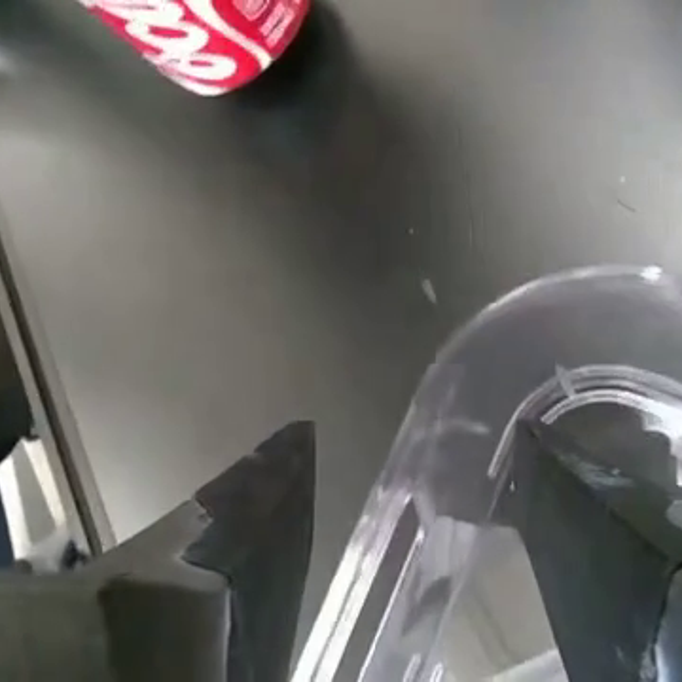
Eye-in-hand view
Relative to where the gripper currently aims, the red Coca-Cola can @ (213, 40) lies 5.6 cm to the left and 7.8 cm up.
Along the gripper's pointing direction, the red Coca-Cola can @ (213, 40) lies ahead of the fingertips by 12.5 cm.
